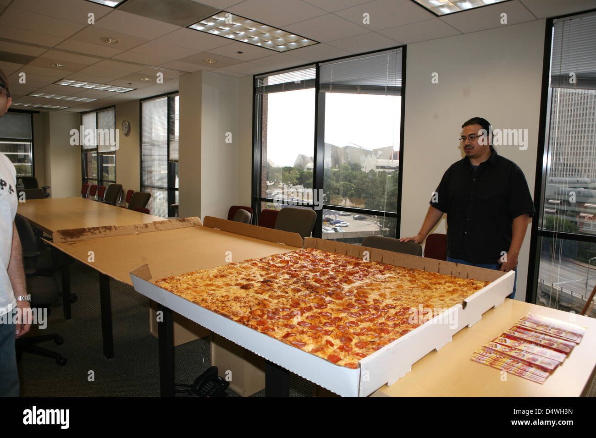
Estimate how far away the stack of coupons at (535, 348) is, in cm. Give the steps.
Edges: (471, 359), (585, 328)
Actual size ≈ 38.1 cm
Size in the image = √((585 − 471)² + (359 − 328)²) = 118 px
Focal length ≈ 390 px
Distance from the camera = focal length × actual size / size in the image = 390 × 38.1 / 118 = 125.9 cm
